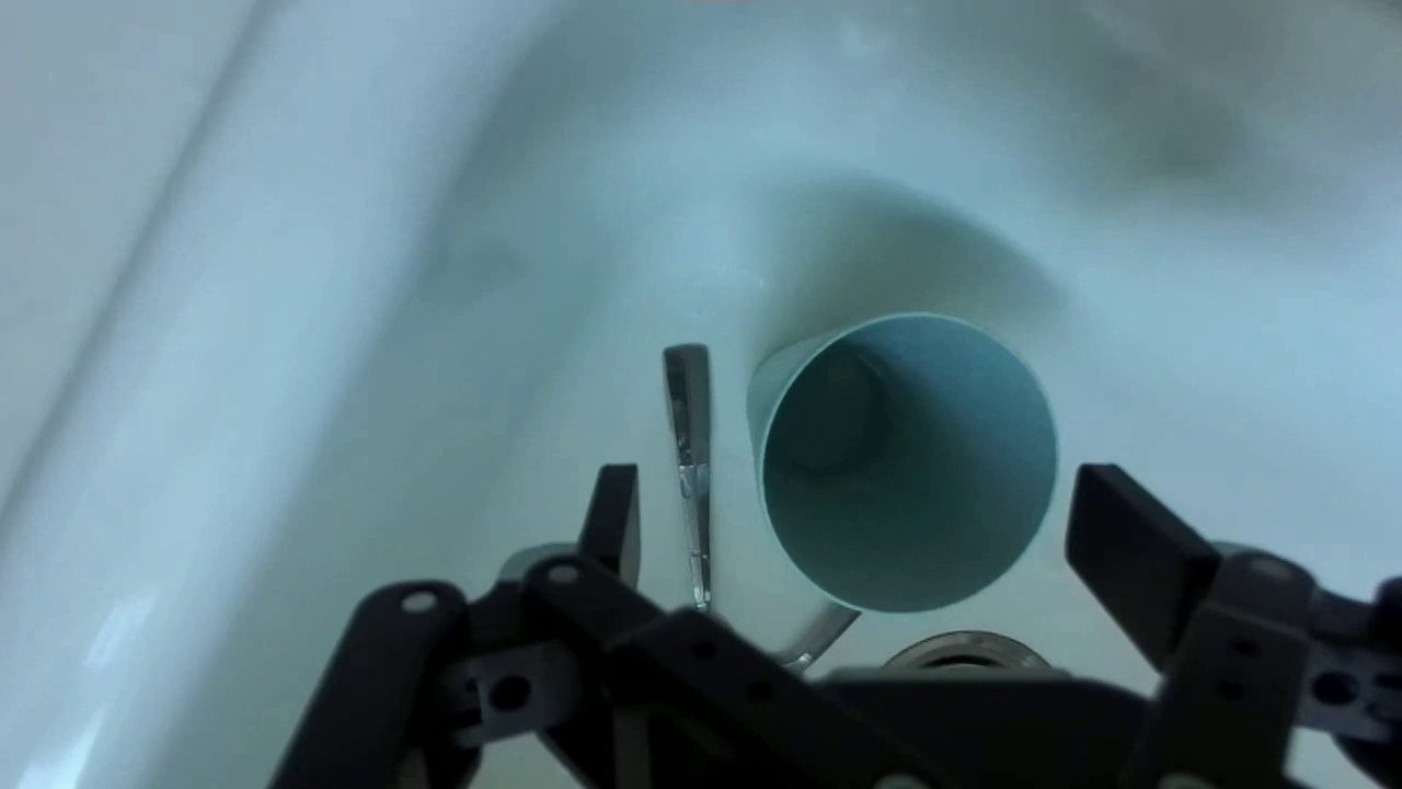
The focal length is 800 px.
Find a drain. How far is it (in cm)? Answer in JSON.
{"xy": [970, 650], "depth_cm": 37.7}
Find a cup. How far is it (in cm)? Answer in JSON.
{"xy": [903, 431], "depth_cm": 31.8}
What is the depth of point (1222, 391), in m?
0.339
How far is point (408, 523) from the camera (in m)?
0.331
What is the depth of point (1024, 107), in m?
0.319
